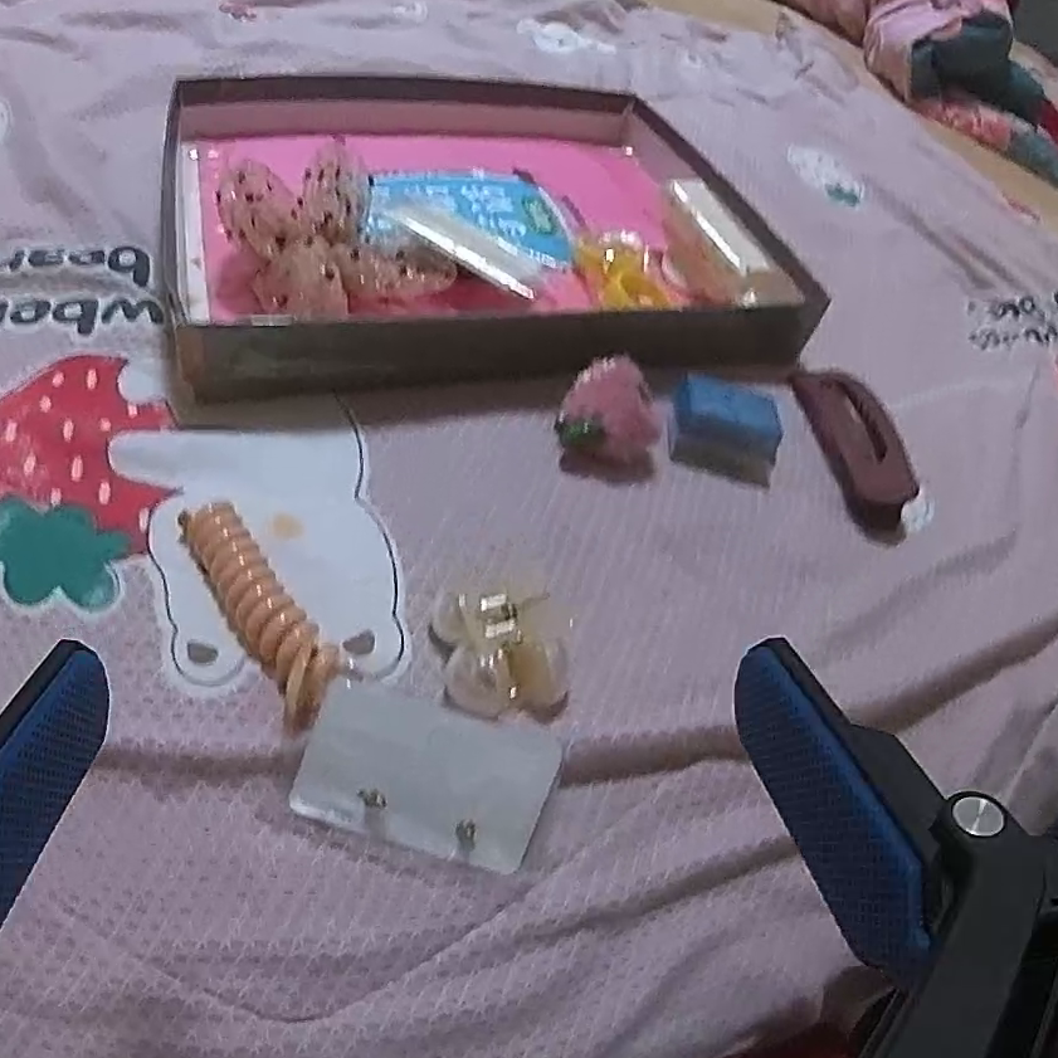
With respect to the camera, is the pink fuzzy clip at (609,418) moved farther or closer when it's brought to the tray at (603,157)? Farther
I need to know whether the pink fuzzy clip at (609,418) is too wide for fingers that open to 2 cm. Is it? Yep
in the picture, is the tray at (603,157) down or up relative to the pink fuzzy clip at (609,418)? Up
